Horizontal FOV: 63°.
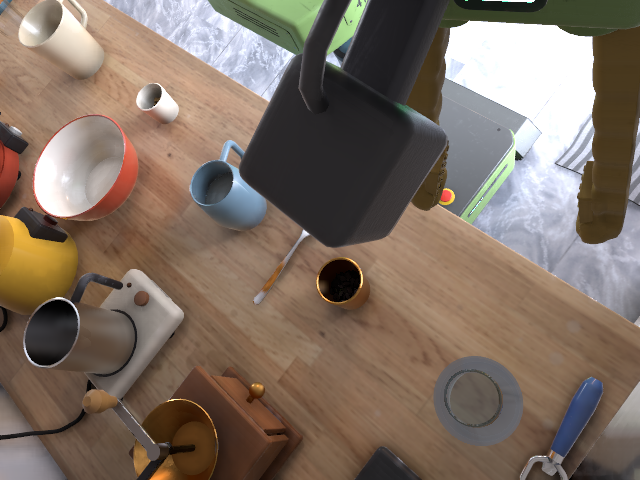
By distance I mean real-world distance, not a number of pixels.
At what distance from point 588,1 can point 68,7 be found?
1.203 metres

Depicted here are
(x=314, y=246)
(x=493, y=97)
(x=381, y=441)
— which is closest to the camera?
(x=381, y=441)

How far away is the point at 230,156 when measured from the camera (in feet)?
2.674

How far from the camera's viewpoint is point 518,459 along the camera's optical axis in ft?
1.847

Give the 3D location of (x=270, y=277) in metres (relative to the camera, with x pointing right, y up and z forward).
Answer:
(-0.069, -0.052, 0.722)

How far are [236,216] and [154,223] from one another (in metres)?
0.191

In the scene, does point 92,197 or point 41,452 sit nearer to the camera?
point 41,452

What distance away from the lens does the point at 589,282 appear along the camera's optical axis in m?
1.428

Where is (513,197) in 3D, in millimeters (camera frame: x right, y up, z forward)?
(586, 129, 1567)

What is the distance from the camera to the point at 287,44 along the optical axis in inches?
33.69

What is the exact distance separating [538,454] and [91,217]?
27.33 inches

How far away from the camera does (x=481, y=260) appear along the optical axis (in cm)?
64.0

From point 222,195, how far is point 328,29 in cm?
67.6

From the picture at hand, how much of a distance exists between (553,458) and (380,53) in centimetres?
57.4

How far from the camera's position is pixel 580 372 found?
56.9 centimetres

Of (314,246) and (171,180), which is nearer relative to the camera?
(314,246)

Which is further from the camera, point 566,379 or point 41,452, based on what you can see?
point 41,452

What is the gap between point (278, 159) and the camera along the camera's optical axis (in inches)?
3.25

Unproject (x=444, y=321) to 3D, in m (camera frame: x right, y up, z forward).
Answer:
(0.152, -0.100, 0.632)

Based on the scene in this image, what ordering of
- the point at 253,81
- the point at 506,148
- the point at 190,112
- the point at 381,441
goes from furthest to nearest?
the point at 253,81 > the point at 506,148 > the point at 190,112 > the point at 381,441

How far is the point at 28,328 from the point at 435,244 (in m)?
0.533

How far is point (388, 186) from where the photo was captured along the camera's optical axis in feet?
0.263

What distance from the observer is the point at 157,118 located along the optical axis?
2.823 feet
